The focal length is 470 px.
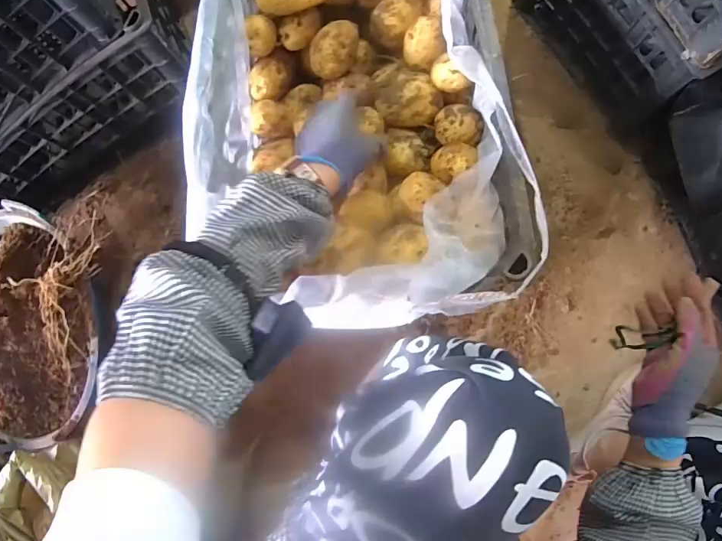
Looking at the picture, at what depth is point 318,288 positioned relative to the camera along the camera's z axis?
453 millimetres

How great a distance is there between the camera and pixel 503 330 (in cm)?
72.8

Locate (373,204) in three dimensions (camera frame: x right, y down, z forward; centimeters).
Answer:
(1.5, -7.7, 54.8)

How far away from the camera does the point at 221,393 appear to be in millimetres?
272

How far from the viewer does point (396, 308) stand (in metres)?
0.42

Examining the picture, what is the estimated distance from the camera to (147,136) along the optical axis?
2.416 ft

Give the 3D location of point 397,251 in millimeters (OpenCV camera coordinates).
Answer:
(39, -21, 506)

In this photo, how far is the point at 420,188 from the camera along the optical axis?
51.0cm

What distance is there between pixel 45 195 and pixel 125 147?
8.38 inches

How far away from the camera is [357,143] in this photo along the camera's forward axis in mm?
497

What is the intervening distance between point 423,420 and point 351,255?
0.29m

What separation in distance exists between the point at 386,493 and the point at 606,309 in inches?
24.89

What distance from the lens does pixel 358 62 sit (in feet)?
2.09

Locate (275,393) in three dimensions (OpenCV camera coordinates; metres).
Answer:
(-0.140, 0.200, 0.744)

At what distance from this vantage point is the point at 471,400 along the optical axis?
0.22 metres
